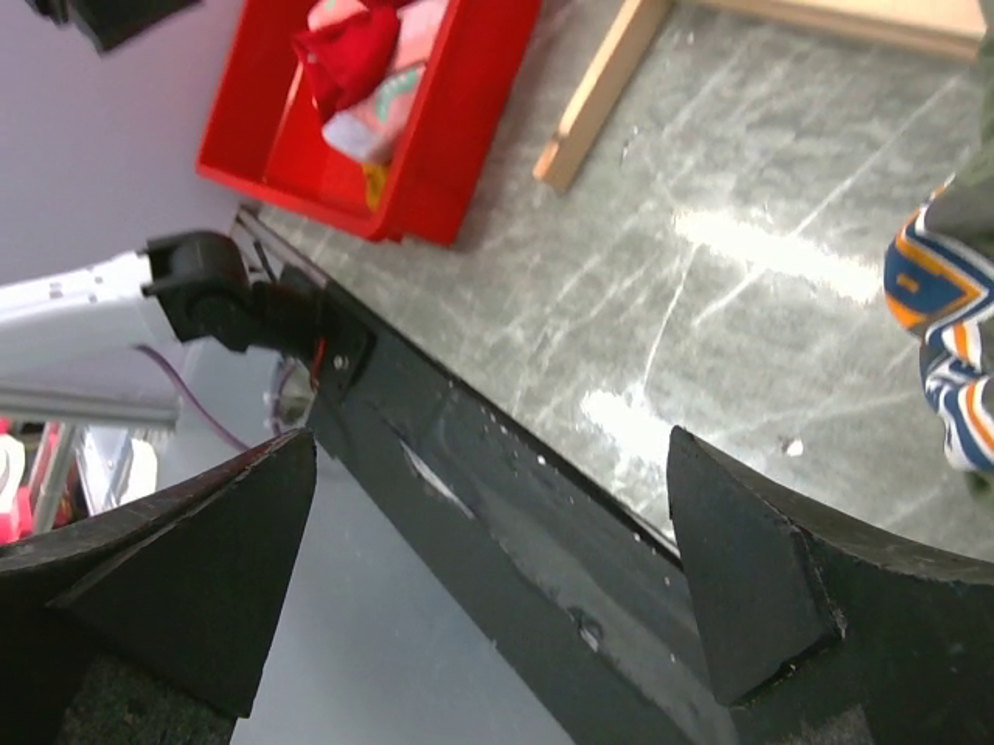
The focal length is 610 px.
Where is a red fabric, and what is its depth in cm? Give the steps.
Position in the image: (347, 55)
Edges: (308, 79), (395, 46)
Apparent span = √((395 - 308)² + (79 - 46)²) = 93 px
Physical span ≈ 8.1 cm
Depth = focal length × physical span / apparent span = 610 × 8.1 / 93 = 53.1 cm
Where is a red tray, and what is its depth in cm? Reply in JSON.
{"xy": [264, 148], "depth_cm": 73.7}
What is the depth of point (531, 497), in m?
0.38
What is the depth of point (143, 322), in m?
0.47
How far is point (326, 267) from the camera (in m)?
0.61
